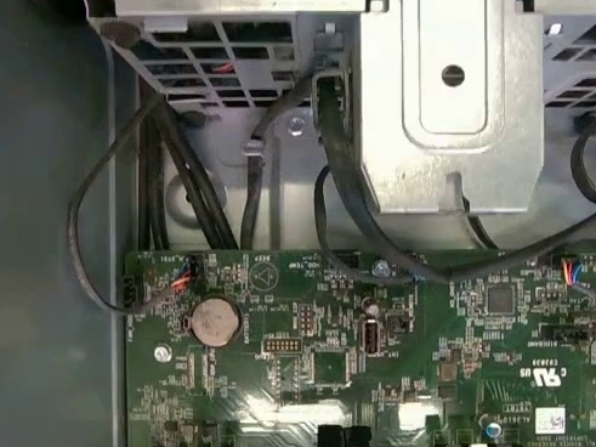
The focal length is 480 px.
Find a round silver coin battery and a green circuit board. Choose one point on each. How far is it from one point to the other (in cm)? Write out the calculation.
Round silver coin battery: pixel (217, 322), depth ≈ 20.2 cm
Green circuit board: pixel (330, 377), depth ≈ 20.8 cm
Difference across the image ≈ 5.3 cm
Depth difference = 20.8 − 20.2 = 0.6 cm
Distance = √(difference across the image² + depth difference²) = √(5.3² + 0.6²) = 5.3 cm
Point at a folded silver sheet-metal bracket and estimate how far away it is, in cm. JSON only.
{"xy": [453, 84], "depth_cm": 12.6}
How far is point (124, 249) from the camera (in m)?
0.207
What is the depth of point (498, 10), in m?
0.125
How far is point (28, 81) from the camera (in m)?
0.141
